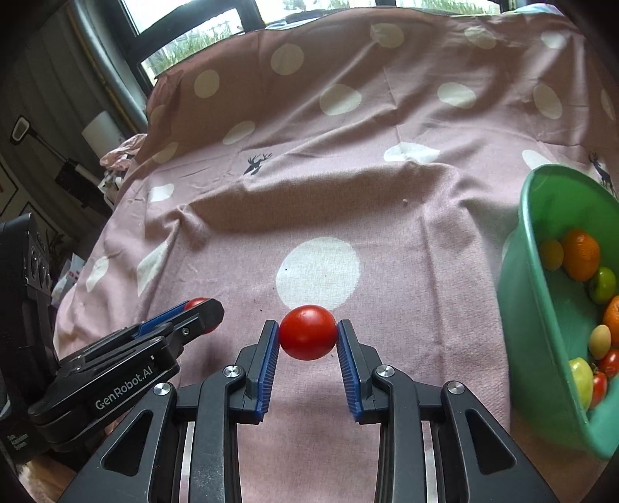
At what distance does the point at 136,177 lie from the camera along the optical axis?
421 mm

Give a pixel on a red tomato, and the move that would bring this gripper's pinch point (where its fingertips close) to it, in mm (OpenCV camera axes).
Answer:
(308, 333), offset (-1, -4, -18)

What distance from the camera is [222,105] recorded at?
0.40 metres

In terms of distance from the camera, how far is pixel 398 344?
0.458ft

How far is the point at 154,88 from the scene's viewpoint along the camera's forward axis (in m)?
0.37

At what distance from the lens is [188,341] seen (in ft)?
0.41

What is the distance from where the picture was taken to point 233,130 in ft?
1.31

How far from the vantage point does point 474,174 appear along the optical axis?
0.20 metres

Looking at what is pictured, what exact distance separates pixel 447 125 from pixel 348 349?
0.34 metres

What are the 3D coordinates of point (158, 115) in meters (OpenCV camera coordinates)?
(-0.365, -0.365, 0.406)

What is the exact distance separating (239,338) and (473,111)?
439 millimetres

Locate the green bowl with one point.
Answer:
(520, 271)

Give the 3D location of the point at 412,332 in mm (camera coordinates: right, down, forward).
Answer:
(66, 43, 138)

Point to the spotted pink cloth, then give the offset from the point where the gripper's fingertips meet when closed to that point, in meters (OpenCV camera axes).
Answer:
[348,194], offset (0.034, -0.100, 0.074)

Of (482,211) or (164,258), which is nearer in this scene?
(482,211)

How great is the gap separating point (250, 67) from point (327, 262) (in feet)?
1.46

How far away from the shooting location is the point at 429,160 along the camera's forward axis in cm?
21.3

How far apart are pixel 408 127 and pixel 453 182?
0.16m

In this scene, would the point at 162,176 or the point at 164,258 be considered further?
the point at 162,176

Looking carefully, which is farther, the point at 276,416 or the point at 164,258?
the point at 164,258
